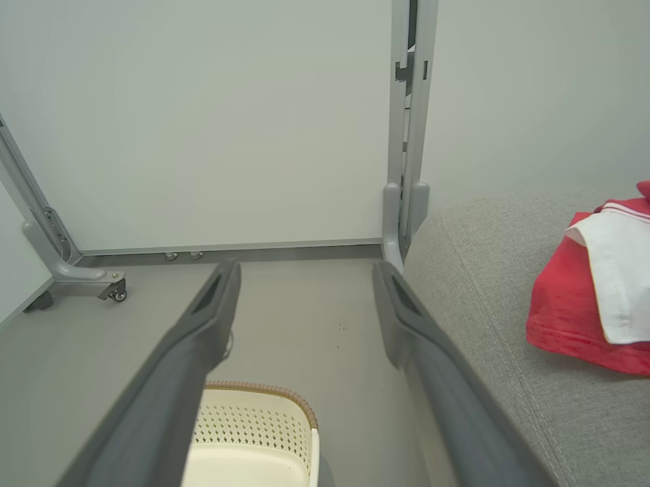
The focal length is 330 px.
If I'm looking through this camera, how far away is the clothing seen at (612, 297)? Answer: 24 cm
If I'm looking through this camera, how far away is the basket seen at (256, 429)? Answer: 51 cm
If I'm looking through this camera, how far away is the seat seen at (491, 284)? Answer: 37 cm
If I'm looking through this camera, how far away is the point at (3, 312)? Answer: 71 cm
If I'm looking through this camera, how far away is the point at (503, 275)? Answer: 37 cm
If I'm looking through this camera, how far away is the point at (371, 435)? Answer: 56 cm
